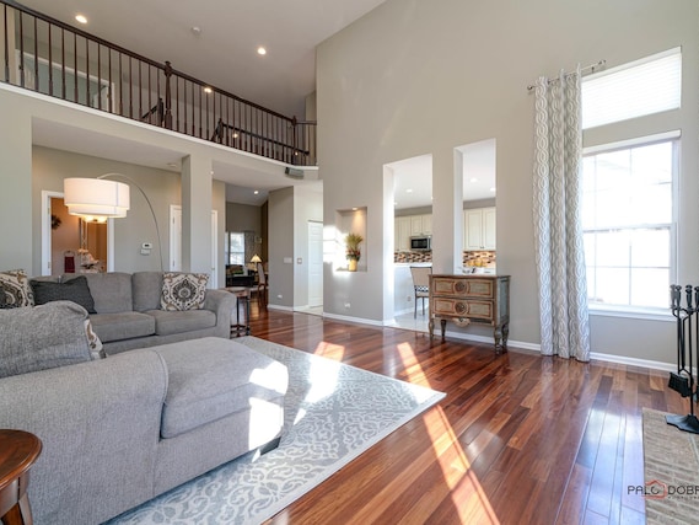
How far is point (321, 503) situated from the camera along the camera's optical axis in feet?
4.88

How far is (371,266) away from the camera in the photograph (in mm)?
5512

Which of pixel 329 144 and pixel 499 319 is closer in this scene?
pixel 499 319

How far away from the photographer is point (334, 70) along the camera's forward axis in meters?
6.11

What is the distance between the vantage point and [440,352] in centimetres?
386

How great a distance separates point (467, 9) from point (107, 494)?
19.3ft

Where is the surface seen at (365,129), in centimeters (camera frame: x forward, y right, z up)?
(557, 27, 225)

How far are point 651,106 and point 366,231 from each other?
3728mm

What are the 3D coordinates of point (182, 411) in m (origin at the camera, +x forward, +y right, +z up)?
(1.47, -0.74, -0.66)

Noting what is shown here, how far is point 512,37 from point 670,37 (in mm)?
1518

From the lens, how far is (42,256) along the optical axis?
5350mm

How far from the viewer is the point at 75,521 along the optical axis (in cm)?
121

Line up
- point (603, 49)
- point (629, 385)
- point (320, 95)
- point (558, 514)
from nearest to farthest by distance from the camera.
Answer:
point (558, 514) → point (629, 385) → point (603, 49) → point (320, 95)

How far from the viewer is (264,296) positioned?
8.37 meters

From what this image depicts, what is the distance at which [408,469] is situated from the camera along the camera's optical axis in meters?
1.72

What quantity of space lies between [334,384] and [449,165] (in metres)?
3.28

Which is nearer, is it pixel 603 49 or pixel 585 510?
pixel 585 510

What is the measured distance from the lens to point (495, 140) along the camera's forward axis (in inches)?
163

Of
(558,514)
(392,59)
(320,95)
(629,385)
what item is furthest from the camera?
(320,95)

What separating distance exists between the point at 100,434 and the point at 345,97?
5.97 metres

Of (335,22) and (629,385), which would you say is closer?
(629,385)

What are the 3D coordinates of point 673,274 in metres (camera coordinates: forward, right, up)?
(3.15, 3.14, -0.12)

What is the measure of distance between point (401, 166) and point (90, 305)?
455 cm
